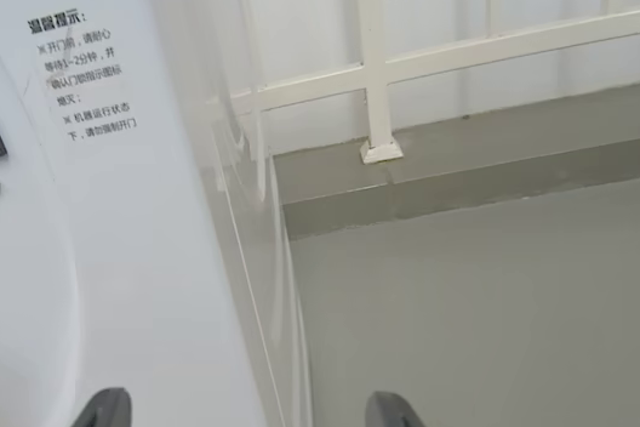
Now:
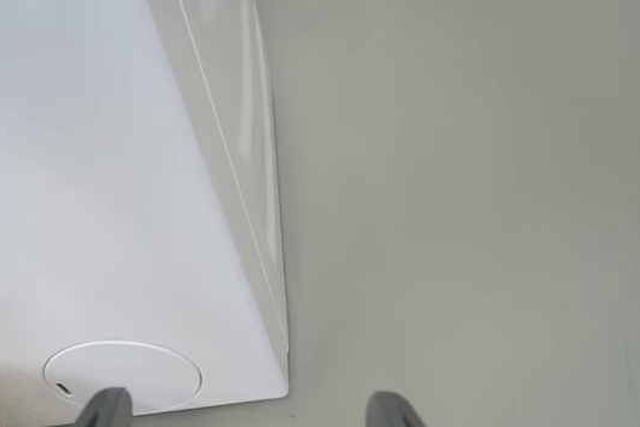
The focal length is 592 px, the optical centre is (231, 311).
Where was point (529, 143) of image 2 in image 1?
[528, 420]
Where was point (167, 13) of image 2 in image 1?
[257, 363]
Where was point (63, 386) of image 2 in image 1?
out of view
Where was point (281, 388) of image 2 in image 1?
out of view
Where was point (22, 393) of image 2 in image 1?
out of view
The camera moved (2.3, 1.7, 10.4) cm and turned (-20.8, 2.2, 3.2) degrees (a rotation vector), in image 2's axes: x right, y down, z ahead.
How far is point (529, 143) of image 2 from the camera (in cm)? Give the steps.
Same point in image 1: (528, 420)
Lens distortion: small
With the camera's turn undone = (528, 420) rotated by (20.8, -2.2, -3.2) degrees = (501, 187)
Disparity in y = 187 - 143 = 44 px
Pixels from centre = 187 - 311 = -124 px
Depth = (focal length * move down - pixels from centre * move ahead) / disparity = (592 * 1.7 - (-124) * 10.4) / 44 = (1006.4 - (-1289.6)) / 44 = 2296 / 44 = 52.2 cm
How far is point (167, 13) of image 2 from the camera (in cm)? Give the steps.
Same point in image 1: (257, 363)
Lens distortion: small
With the camera's turn undone = (257, 363) rotated by (20.8, -2.2, -3.2) degrees = (231, 143)
Disparity in y = 143 - 13 = 130 px
Pixels from centre = 143 - 311 = -168 px
Depth = (focal length * move down - pixels from centre * move ahead) / disparity = (592 * 1.7 - (-168) * 10.4) / 130 = (1006.4 - (-1747.2)) / 130 = 2753.6 / 130 = 21.2 cm
